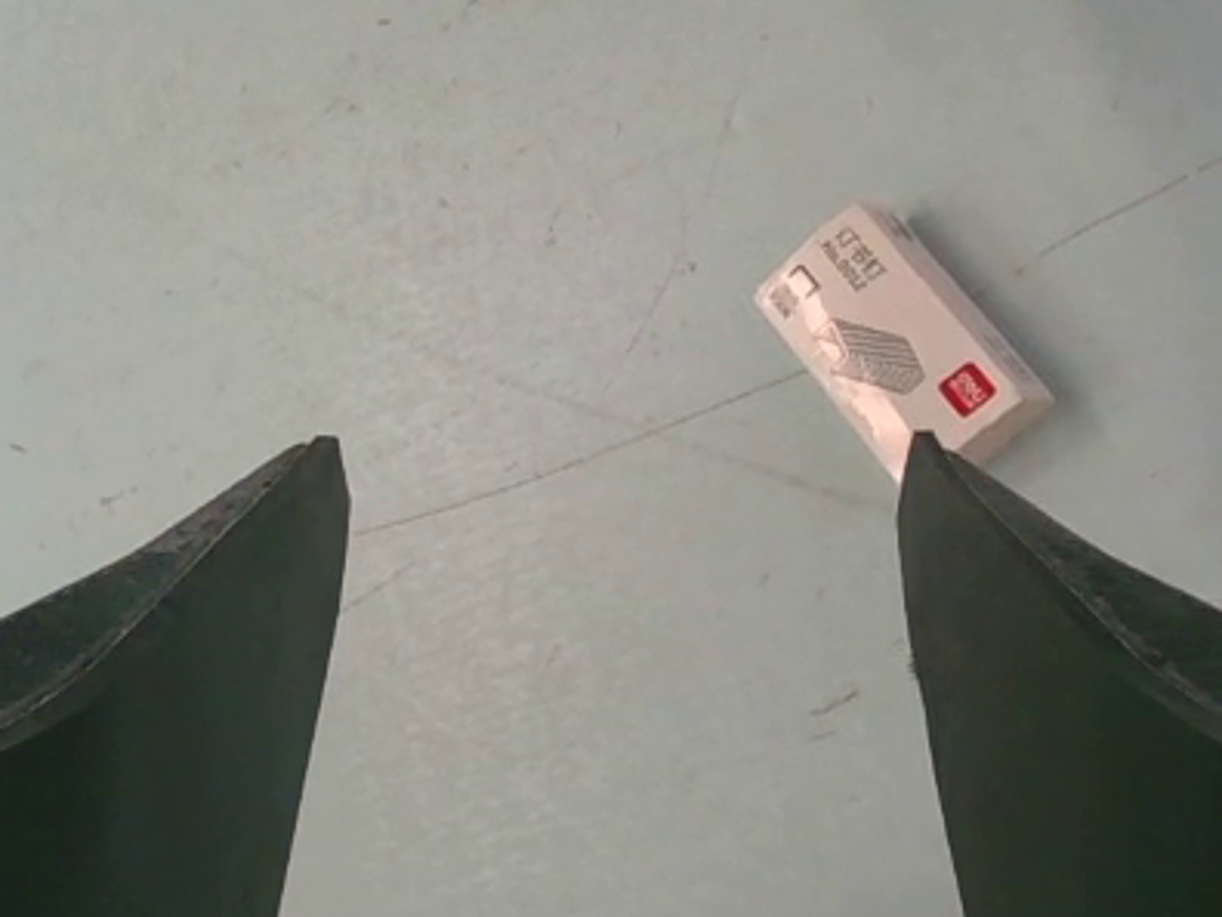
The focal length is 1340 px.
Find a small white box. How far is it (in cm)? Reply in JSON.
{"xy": [896, 344], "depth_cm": 26.2}
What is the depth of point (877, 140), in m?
0.29
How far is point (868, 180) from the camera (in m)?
0.29
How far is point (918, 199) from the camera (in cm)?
28.8
